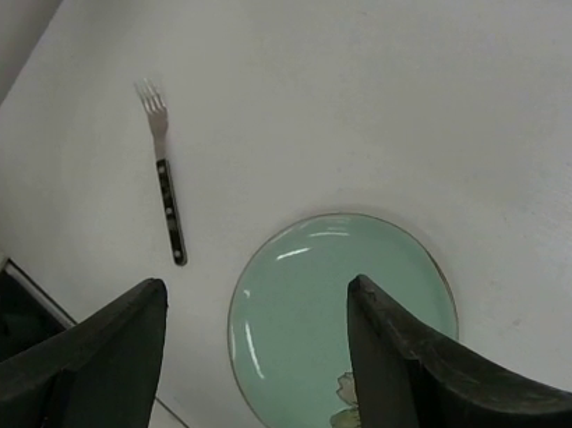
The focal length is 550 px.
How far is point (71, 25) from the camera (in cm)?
69.2
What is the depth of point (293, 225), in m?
0.505
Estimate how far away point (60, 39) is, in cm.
69.5
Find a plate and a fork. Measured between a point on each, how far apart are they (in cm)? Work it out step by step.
Plate: at (289, 350), depth ≈ 48.1 cm
Fork: at (158, 121), depth ≈ 60.0 cm
Difference in the image plane ≈ 26.0 cm
Depth difference = 60.0 - 48.1 = 11.9 cm
Total distance = √(difference in the image plane² + depth difference²) = √(26.0² + 11.9²) = 28.6 cm
